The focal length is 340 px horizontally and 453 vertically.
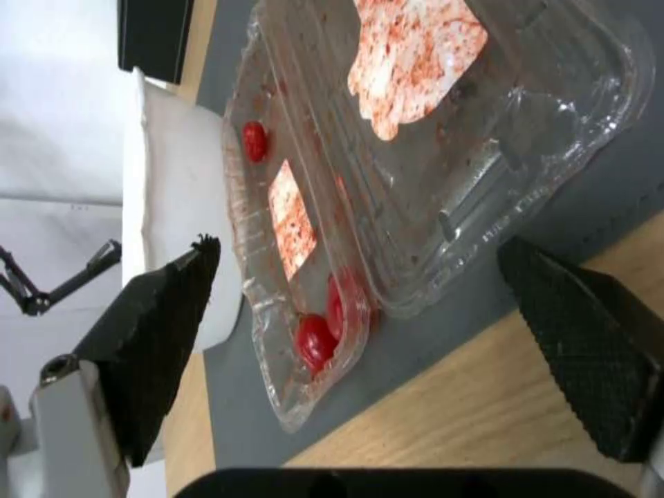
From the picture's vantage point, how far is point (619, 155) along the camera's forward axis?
0.312ft

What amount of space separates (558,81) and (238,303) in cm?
26.7

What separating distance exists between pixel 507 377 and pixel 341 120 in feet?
0.417

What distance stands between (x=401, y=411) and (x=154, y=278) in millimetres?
118

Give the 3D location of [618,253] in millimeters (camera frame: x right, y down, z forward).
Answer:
(82, 1, 96)

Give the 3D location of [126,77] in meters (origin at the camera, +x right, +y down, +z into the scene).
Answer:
(-0.435, -0.268, 0.690)

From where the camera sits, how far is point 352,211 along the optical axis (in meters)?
0.180

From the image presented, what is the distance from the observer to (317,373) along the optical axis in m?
0.178

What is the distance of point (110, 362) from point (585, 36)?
0.476ft

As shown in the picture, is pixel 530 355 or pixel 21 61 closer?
pixel 530 355

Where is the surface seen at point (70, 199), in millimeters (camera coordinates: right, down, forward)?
(-658, -91, 824)

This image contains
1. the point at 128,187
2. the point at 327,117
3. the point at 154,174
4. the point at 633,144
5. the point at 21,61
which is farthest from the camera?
the point at 21,61

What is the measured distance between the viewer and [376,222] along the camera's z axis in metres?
0.170

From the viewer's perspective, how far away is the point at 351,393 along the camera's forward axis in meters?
0.187

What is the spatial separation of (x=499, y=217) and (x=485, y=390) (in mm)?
50

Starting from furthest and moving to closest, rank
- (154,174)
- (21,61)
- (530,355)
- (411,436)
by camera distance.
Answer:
(21,61) → (154,174) → (411,436) → (530,355)

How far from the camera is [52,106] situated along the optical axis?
26.56 inches

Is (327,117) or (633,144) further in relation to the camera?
(327,117)

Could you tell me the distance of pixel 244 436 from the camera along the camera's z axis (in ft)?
0.972

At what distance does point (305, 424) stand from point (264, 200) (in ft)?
0.416

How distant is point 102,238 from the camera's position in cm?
91.9

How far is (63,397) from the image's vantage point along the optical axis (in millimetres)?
65

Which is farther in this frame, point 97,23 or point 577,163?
point 97,23
